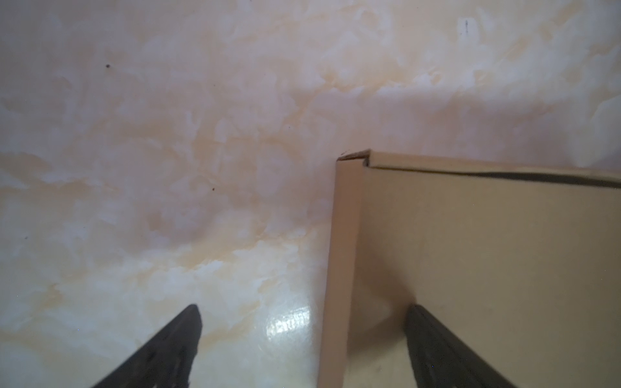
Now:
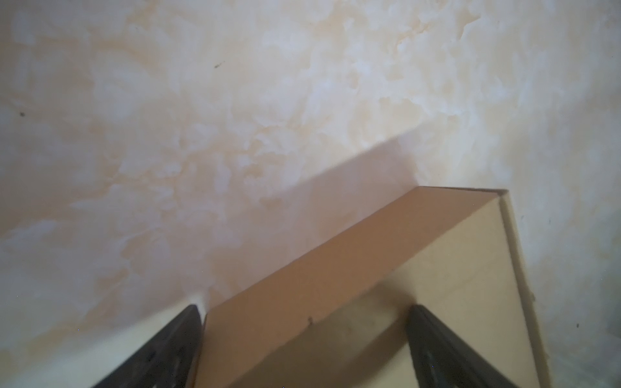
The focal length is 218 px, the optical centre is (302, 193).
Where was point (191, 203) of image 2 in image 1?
[309, 259]
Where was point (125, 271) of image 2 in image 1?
[259, 303]
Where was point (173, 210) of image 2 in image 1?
[296, 263]
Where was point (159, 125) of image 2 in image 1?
[295, 199]
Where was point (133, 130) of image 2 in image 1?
[277, 201]
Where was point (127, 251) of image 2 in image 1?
[262, 289]
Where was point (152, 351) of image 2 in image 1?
on the gripper
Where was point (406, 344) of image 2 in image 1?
moved
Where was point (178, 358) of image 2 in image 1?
on the gripper
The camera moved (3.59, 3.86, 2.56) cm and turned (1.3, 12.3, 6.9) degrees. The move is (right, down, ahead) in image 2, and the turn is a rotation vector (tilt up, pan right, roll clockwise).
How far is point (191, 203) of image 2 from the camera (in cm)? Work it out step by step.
In image 1: (309, 259)
Lens distortion: small
Corrected for the turn = (309, 259) rotated by (-1.3, -12.3, -6.9) degrees = (270, 267)
Disparity in x = 270 - 191 = 79 px
Pixels from centre = 270 - 302 = -32 px
Depth = (focal length * move right - pixels from centre * move ahead) / disparity = (218 * 3.59 - (-32) * 2.56) / 79 = (782.62 - (-81.92)) / 79 = 864.54 / 79 = 10.9 cm
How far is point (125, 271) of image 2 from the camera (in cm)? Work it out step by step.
In image 1: (259, 303)
Lens distortion: small, but non-square pixels can throw off triangulation
Depth by eye: about 10.3 cm
